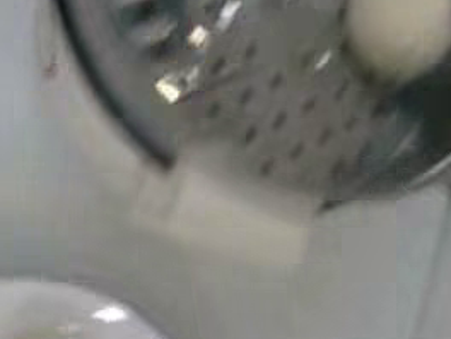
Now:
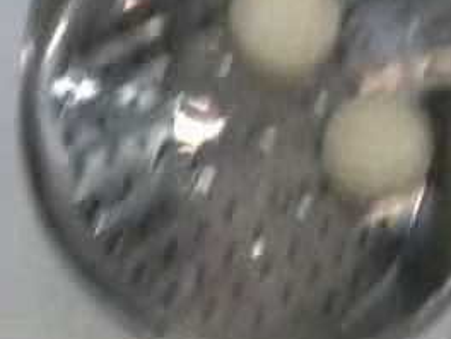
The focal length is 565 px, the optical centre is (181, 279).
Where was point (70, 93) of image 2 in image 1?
out of view
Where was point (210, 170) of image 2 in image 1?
[234, 8]
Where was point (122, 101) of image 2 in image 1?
out of view
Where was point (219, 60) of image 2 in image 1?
out of view
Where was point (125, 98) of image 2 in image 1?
out of view
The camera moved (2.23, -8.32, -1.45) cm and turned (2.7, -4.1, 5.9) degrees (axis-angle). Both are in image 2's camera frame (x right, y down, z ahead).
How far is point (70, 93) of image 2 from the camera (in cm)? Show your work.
In image 1: out of view, so can't triangulate
Depth ≈ 34.2 cm
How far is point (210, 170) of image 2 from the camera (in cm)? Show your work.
In image 1: (234, 8)
Lens distortion: small
Without the rotation = (234, 8) rotated by (-2.7, 4.1, -5.9) degrees = (247, 32)
Disparity in y = 32 − 170 = -138 px
Pixels from centre = 32 − 279 = -247 px
Depth = (focal length × move down − pixels from centre × move ahead) / disparity = (565 × (-8.32) − (-247) × (-1.45)) / (-138) = (-4700.8 − 358.15) / (-138) = -5058.95 / (-138) = 36.7 cm
